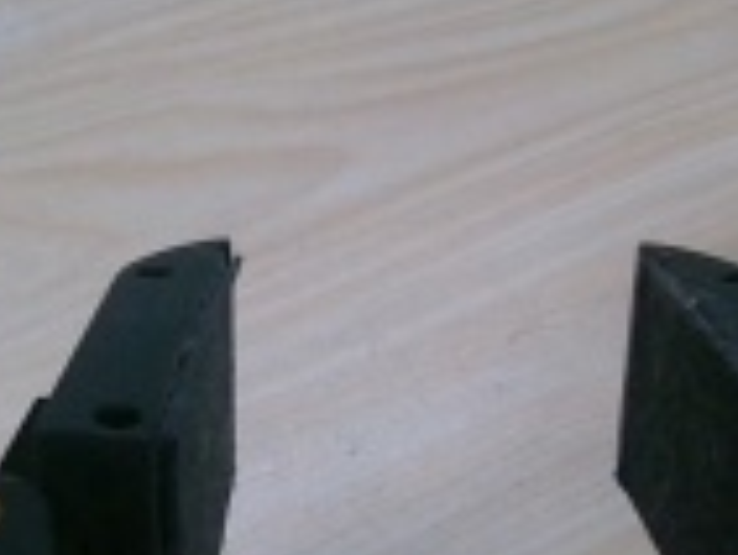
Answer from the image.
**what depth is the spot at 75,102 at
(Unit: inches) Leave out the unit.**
10.0

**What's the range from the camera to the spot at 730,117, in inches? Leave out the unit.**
11.3

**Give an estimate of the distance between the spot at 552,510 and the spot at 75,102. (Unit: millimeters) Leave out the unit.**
137

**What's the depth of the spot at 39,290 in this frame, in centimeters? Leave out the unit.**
21.7

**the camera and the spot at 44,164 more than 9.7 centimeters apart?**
Yes.

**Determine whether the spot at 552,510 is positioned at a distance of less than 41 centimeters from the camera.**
Yes.

